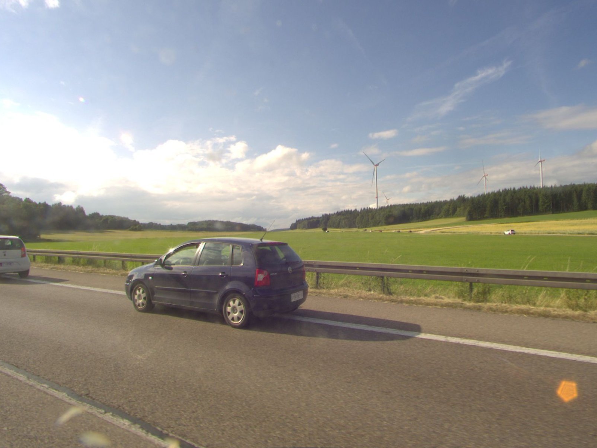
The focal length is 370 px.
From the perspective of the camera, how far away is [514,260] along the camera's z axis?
4054 cm

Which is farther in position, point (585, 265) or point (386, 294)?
point (585, 265)

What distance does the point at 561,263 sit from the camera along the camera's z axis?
118 ft

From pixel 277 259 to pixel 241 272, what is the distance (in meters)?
0.82

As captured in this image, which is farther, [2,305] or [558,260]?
[558,260]

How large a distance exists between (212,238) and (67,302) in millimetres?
4087

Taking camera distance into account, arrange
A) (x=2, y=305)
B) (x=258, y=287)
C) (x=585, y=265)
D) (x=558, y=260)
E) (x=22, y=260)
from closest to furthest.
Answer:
(x=258, y=287) < (x=2, y=305) < (x=22, y=260) < (x=585, y=265) < (x=558, y=260)

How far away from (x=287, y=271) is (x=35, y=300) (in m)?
6.22

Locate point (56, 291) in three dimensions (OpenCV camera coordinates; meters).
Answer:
(-6.47, 1.73, 9.90)

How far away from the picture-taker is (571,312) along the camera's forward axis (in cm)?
667

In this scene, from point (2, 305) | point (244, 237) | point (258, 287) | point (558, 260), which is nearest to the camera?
point (258, 287)

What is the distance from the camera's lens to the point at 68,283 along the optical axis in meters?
11.4

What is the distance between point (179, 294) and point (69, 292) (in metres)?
4.87

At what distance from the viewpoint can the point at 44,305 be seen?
303 inches

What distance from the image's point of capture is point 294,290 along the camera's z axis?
6.14 meters

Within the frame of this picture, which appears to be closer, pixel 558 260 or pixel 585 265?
pixel 585 265

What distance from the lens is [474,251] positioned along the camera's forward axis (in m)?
56.4

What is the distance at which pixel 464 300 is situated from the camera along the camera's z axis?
785cm

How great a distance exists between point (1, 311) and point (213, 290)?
4.49 m

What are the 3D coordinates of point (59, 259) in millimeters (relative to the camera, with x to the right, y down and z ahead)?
(-11830, 1677, 18265)

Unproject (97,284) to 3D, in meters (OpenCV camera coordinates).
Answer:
(-6.01, 1.75, 11.05)

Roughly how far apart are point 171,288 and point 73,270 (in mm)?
11484

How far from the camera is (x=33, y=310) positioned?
729 centimetres
